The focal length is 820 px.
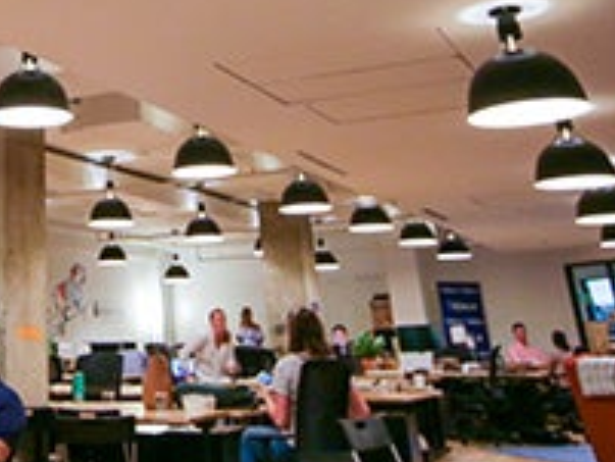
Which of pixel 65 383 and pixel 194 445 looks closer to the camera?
pixel 194 445

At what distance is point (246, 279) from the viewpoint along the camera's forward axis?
63.7 feet

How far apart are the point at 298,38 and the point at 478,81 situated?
1084mm

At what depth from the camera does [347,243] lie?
59.9 feet

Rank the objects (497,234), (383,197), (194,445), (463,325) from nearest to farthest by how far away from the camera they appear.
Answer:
(194,445) < (383,197) < (497,234) < (463,325)

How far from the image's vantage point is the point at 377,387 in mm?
8469

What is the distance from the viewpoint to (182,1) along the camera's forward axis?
3.86 meters

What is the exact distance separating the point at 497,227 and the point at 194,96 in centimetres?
853

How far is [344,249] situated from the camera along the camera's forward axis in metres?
18.4

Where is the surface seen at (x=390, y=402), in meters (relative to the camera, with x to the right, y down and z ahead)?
(0.55, 1.42, 7.19)

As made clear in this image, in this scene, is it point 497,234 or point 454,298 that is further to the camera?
point 454,298

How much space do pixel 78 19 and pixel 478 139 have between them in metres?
4.14

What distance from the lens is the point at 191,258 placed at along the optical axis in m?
19.3

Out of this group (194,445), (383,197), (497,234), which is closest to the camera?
(194,445)

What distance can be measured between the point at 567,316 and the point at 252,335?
7.63 metres

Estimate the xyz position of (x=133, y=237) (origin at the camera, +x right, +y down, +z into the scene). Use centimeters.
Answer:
(-363, 12, 1636)

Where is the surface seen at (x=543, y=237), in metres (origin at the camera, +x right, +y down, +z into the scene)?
(3.41, 0.13, 14.92)

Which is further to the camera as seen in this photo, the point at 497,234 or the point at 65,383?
the point at 497,234

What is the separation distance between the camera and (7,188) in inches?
267

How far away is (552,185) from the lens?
527cm

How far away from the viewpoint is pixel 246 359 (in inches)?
360

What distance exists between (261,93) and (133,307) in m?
13.0

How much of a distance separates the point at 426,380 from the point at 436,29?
5650mm
